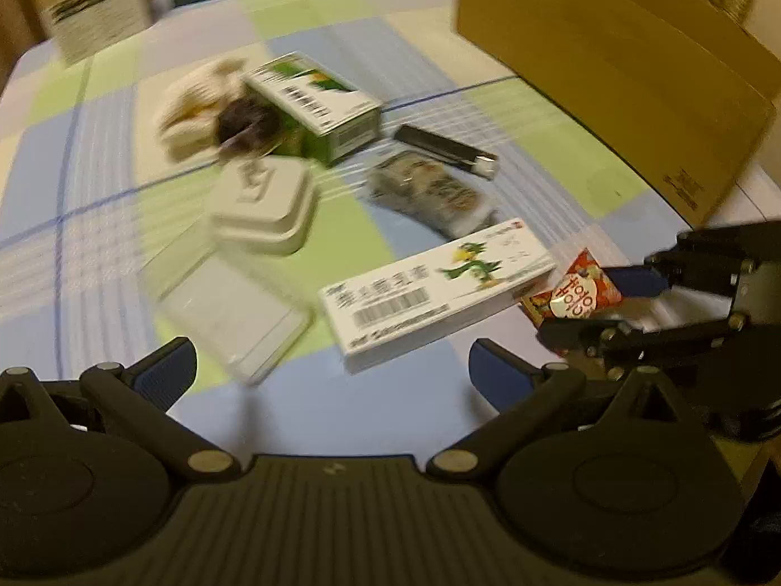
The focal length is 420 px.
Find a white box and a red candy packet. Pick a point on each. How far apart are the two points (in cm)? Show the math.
White box: at (405, 304), depth: about 19.9 cm
Red candy packet: at (583, 289), depth: about 19.9 cm
Offset in the image plane: about 10.2 cm
Depth offset = 19.9 - 19.9 = 0.0 cm
Distance = sqrt(offset in the image plane^2 + depth offset^2) = sqrt(10.2^2 + 0.0^2) = 10.2 cm
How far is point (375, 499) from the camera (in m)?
0.053
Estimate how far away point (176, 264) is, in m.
0.252
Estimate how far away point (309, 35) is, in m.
0.425
